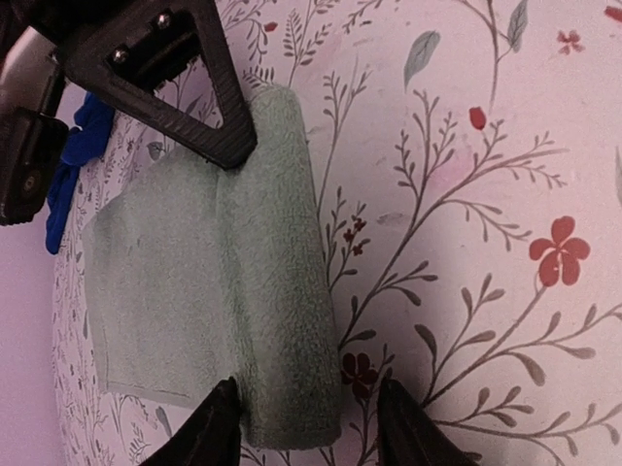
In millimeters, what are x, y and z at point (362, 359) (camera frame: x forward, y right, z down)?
(103, 18, 44)

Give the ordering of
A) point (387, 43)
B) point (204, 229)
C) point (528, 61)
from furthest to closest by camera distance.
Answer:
1. point (204, 229)
2. point (387, 43)
3. point (528, 61)

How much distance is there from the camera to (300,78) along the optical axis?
0.464 feet

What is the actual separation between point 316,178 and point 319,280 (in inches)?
1.61

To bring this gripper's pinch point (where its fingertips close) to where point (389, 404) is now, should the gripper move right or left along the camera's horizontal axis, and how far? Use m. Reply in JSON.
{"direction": "right", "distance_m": 0.022}

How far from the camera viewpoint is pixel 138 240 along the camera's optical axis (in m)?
0.179

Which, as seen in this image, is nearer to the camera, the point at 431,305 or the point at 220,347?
the point at 431,305

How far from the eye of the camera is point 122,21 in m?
0.095

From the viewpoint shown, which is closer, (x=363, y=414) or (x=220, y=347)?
(x=363, y=414)

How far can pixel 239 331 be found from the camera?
0.106 metres

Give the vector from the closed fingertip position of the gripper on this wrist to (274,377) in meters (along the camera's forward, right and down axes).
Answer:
(0.001, -0.011, -0.006)

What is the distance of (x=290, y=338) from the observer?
3.87 inches

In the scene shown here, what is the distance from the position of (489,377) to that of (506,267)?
32 mm

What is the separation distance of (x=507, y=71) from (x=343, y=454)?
0.143 meters

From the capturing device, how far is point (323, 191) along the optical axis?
0.124 m

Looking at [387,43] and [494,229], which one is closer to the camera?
[494,229]

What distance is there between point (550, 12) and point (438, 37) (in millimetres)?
44

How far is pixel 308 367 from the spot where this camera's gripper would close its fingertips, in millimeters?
9

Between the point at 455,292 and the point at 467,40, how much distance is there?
0.286 ft

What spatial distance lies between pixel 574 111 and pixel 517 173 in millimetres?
28

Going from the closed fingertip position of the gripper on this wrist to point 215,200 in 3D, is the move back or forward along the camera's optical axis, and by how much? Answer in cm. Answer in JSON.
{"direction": "forward", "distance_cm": 4.4}

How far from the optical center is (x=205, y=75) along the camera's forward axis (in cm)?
19.7

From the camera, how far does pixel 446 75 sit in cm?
10.0

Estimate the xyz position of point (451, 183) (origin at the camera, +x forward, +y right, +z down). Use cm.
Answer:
(9.5, 4.4, -1.4)

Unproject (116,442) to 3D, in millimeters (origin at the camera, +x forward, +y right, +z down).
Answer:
(214, -168, 187)

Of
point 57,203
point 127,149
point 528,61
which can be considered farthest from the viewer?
point 57,203

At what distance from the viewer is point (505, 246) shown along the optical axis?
0.082 metres
